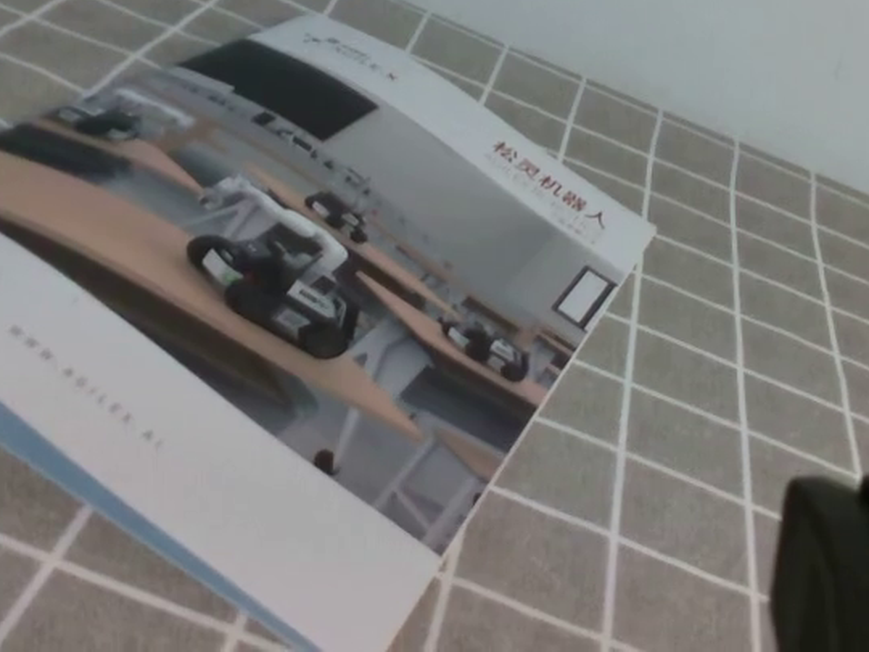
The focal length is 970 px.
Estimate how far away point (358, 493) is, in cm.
28.2
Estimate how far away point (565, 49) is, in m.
0.565
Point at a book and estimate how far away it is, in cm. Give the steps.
Location: (275, 293)
Opposite edges: (21, 124), (506, 458)
Apparent size = sqrt((506 - 21)**2 + (458 - 124)**2) = 589 px
True size ~ 20.8 cm
Distance from the camera = focal length * true size / apparent size = 970 * 20.8 / 589 = 34.3 cm
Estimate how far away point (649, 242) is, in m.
0.452
